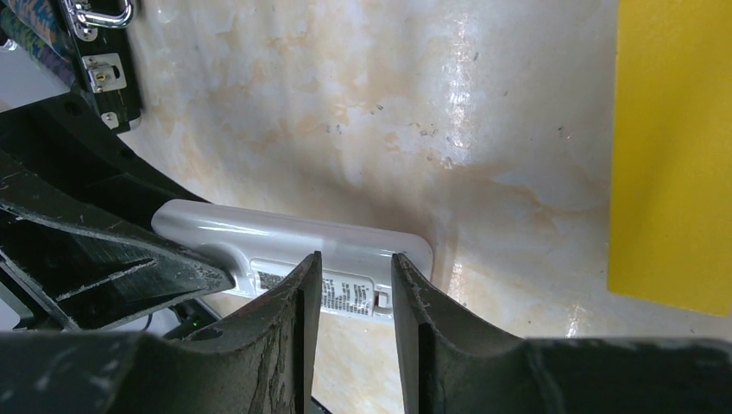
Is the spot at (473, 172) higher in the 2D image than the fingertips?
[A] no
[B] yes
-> B
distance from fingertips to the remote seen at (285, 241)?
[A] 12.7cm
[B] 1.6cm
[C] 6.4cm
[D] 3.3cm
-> D
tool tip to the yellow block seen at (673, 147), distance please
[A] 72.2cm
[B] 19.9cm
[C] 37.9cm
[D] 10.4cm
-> D
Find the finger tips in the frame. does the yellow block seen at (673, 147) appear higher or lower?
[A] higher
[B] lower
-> A
